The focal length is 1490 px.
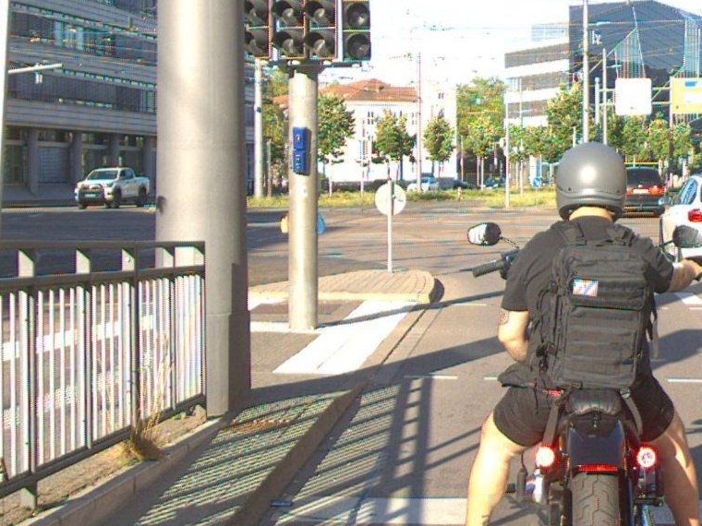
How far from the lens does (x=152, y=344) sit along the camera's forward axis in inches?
293

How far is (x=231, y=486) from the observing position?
6842 mm

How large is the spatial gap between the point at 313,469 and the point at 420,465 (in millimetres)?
548

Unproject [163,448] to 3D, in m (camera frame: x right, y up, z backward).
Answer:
(-0.86, -0.81, -7.21)

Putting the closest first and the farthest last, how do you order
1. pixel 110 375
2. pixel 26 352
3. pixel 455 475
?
pixel 110 375, pixel 455 475, pixel 26 352

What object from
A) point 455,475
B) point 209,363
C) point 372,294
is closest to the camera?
point 455,475

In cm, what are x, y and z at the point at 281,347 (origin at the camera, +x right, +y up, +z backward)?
(-57, -67, -1276)

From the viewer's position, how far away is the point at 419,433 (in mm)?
8825

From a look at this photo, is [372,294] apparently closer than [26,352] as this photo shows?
No

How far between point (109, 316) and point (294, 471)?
1.40 metres

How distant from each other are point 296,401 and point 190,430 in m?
1.21

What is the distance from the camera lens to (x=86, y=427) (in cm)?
614

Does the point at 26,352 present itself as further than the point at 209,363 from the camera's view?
Yes

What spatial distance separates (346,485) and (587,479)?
2885mm

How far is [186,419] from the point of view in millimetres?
8576

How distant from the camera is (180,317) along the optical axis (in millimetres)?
7926

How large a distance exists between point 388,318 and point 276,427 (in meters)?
6.94

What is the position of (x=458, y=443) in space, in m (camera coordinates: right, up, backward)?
(0.62, -0.98, -8.56)

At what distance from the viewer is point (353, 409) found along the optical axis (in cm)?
961

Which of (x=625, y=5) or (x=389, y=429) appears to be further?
(x=625, y=5)

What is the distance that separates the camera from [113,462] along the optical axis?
7066mm

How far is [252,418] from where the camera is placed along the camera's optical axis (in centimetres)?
877

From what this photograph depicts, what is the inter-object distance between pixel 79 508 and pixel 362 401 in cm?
436
